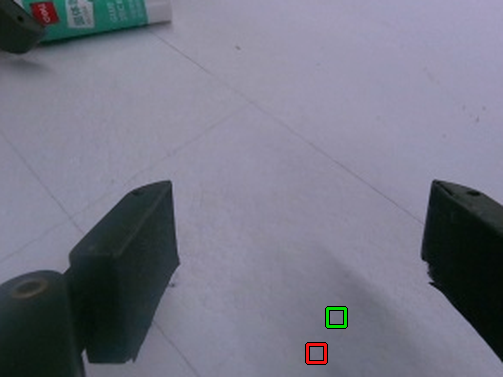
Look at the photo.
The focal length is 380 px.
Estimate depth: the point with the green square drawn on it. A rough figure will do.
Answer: 12 centimetres.
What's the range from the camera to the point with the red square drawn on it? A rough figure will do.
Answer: 12 centimetres.
